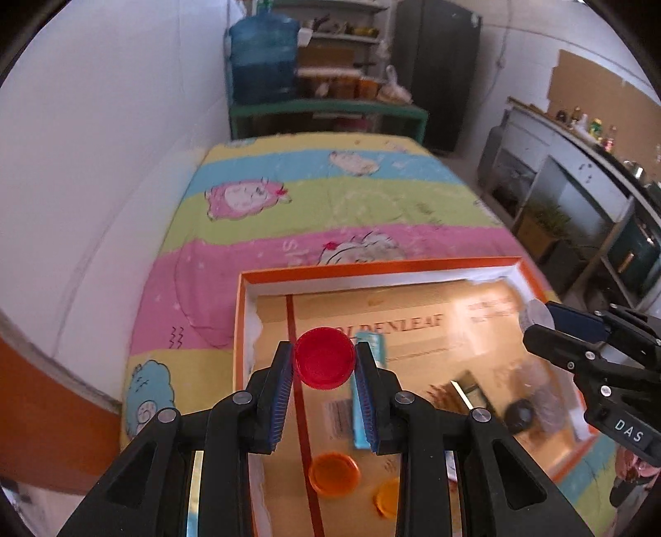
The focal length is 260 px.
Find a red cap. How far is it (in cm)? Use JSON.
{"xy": [324, 355], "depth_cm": 11.6}
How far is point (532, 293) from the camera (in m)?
0.214
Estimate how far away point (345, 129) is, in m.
1.449
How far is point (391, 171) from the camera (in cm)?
40.4
